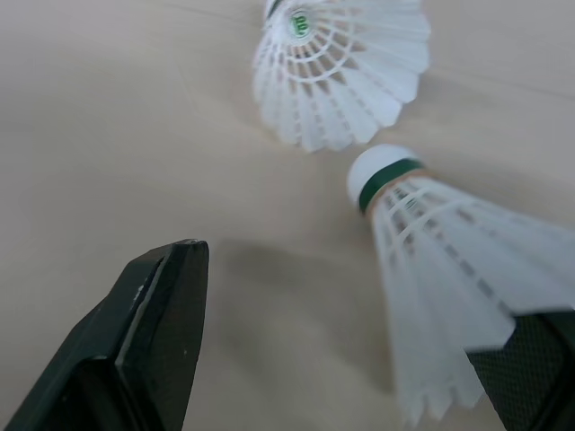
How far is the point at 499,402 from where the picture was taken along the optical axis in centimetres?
7.1

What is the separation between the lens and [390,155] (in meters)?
0.105

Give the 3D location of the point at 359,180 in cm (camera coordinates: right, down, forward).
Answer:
(2.1, -1.1, 10.4)

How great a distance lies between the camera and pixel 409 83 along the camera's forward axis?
0.126 meters

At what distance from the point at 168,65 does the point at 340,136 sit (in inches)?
2.81

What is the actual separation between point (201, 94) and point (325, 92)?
4.6 centimetres

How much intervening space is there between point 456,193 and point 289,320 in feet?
0.183

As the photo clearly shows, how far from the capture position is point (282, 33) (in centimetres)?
12.9

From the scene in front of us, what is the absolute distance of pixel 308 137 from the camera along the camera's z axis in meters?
0.124

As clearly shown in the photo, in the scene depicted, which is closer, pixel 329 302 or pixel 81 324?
pixel 81 324

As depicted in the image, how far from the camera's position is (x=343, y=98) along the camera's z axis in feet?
0.413

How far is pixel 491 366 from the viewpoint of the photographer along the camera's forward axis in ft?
0.236

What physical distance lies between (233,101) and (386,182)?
0.067 m

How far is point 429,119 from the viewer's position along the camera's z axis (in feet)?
0.411

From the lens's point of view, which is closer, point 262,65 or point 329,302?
point 329,302

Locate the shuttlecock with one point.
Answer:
(439, 269)

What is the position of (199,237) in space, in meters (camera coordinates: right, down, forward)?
(-0.026, 0.006, 0.103)

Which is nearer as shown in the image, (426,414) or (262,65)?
(426,414)
